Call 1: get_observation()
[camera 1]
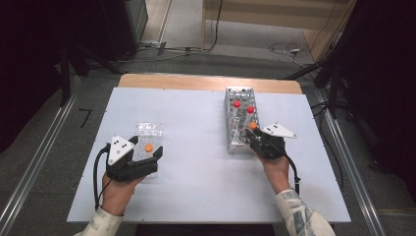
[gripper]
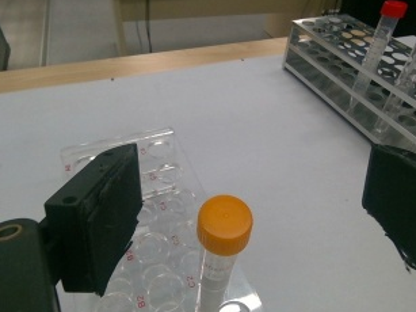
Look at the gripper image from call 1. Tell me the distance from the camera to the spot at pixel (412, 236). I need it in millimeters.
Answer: 76 mm.
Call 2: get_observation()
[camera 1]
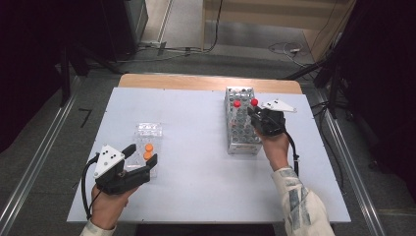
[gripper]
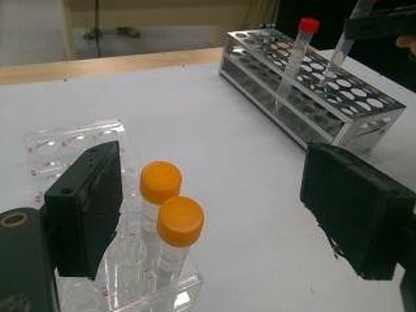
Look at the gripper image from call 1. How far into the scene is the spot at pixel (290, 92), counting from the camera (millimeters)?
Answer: 402 mm.
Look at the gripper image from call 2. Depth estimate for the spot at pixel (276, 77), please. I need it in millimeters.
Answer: 404 mm.
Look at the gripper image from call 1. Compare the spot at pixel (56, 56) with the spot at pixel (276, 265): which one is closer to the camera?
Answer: The spot at pixel (276, 265).
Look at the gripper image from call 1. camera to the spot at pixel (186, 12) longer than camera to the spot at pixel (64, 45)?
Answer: No.
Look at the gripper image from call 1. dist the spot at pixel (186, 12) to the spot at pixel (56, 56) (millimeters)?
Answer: 944 mm.
